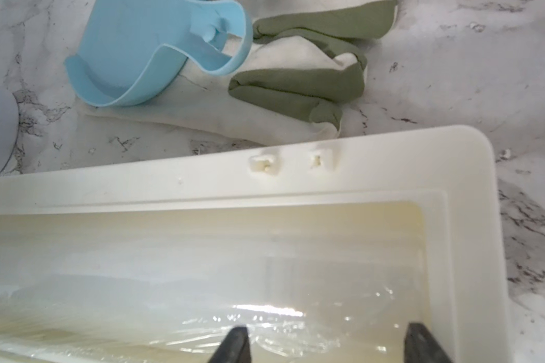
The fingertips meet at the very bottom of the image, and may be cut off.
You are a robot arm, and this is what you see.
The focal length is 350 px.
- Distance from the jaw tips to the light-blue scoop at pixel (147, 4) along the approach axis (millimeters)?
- 220 mm
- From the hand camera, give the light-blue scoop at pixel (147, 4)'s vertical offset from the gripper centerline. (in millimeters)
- 63 mm up
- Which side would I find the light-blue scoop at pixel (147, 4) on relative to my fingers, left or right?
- left
